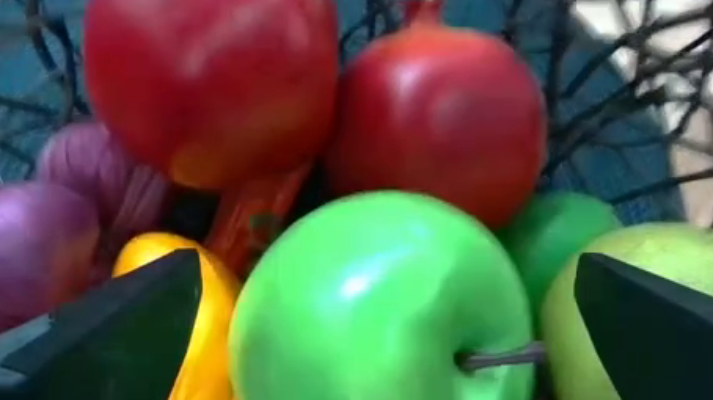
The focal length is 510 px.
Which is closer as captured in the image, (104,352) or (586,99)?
(104,352)

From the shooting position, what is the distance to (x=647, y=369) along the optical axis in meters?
0.09

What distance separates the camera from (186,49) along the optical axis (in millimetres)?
129

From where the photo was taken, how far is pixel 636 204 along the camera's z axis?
0.787ft

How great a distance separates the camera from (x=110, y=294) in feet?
0.27

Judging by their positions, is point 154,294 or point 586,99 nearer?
point 154,294

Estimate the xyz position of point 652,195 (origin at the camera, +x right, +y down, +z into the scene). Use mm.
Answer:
(141, -2, 242)

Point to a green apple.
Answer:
(374, 333)

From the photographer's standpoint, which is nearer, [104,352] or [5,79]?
[104,352]

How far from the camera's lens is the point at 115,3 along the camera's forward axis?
131 mm

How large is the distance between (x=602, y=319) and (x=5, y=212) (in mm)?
153

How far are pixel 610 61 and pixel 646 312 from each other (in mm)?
205

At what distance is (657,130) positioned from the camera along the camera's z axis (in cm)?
25.0

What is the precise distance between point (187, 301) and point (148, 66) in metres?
0.07

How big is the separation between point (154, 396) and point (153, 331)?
0.042 feet

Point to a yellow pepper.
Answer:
(201, 372)

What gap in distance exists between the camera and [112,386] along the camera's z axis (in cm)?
7.4

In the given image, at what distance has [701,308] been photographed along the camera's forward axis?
7.8cm

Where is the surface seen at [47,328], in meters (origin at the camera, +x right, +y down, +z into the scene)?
(-0.043, 0.018, 0.070)
